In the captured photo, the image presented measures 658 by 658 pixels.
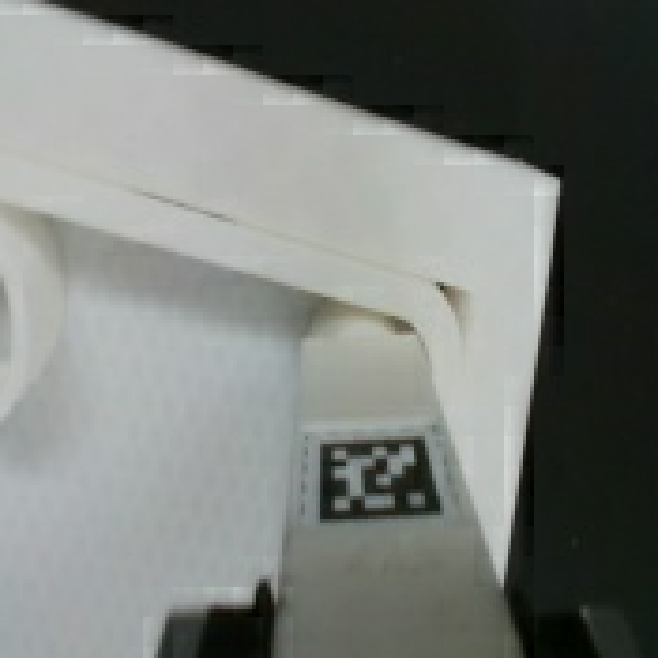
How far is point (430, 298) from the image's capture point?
0.16 metres

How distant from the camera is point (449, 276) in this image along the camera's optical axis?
0.522 feet

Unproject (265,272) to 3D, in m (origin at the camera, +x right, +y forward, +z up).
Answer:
(-0.017, 0.157, 0.008)

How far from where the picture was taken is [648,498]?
20.0 cm

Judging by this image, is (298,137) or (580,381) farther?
(580,381)

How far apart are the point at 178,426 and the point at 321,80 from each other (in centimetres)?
7.5

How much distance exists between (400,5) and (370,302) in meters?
0.05

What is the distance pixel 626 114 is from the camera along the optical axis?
0.18m

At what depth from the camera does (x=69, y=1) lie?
0.564 ft

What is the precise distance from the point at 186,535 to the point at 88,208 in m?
0.07

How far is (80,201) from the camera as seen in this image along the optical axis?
0.505 ft

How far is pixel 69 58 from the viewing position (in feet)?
0.49

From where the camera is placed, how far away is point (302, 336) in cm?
18.6

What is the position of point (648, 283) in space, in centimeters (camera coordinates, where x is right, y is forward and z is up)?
(10.5, 19.0, 0.8)

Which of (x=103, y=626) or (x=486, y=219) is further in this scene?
(x=103, y=626)

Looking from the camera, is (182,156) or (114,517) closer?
(182,156)

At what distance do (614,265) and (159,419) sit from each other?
5.82 inches

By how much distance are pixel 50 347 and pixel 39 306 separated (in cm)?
1.3

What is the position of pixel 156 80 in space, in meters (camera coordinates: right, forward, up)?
(-0.043, 0.150, 0.034)

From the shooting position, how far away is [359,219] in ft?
0.51

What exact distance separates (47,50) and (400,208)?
0.294 ft
